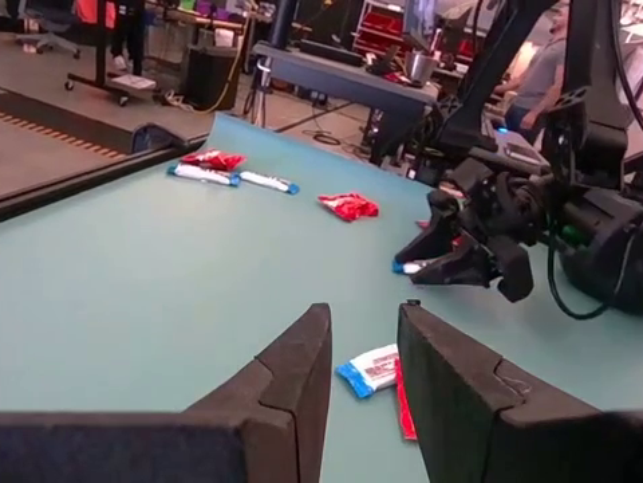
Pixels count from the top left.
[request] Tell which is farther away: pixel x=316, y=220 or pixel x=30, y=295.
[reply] It's pixel x=316, y=220.
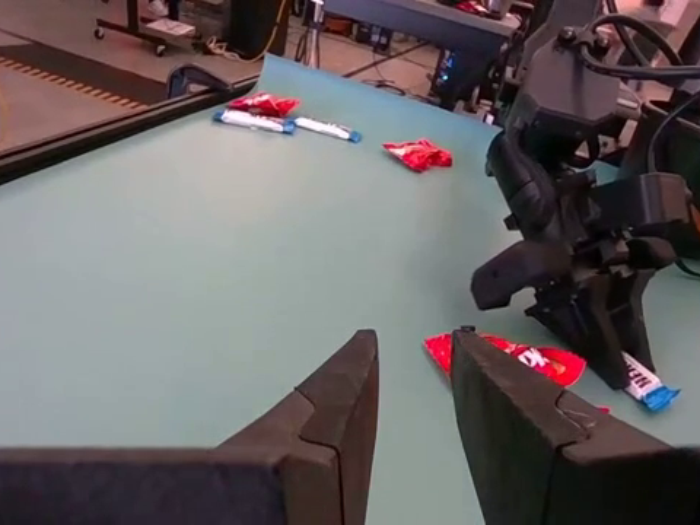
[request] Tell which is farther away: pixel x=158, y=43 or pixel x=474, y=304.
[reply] It's pixel x=158, y=43.
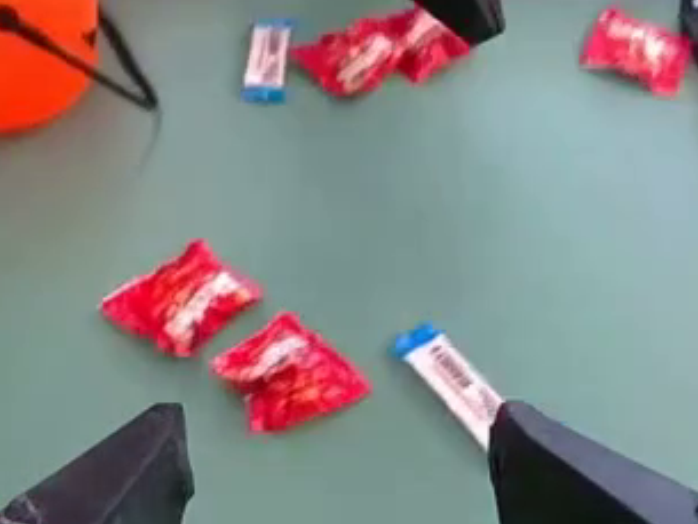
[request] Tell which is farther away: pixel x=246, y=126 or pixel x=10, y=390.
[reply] It's pixel x=246, y=126.
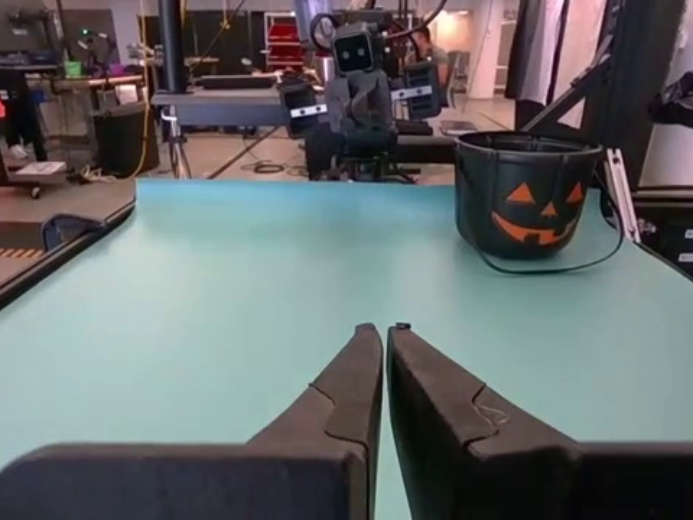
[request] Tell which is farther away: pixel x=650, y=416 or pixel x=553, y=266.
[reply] It's pixel x=553, y=266.
